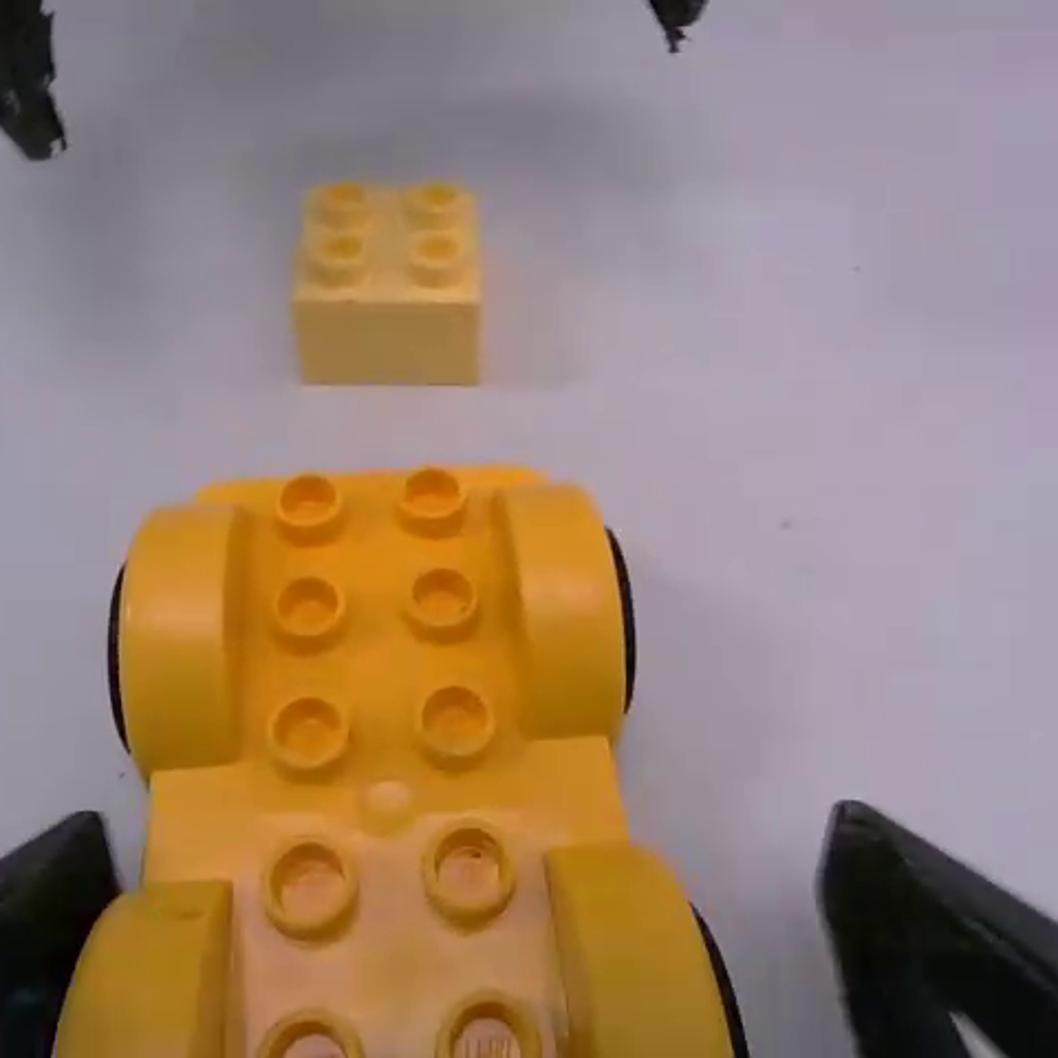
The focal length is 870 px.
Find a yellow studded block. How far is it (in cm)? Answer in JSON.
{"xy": [386, 298], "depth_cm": 14.5}
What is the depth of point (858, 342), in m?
0.171
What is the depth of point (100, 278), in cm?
17.6
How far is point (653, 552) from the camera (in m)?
0.139
